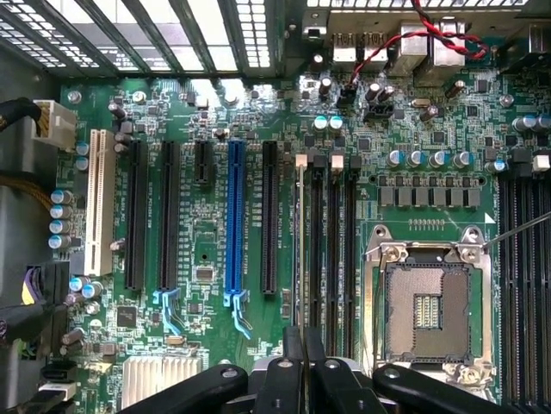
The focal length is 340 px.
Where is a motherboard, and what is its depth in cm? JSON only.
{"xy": [230, 211], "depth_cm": 20.3}
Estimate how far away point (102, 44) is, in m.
0.18
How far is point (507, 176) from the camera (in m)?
0.20
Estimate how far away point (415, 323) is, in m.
0.20
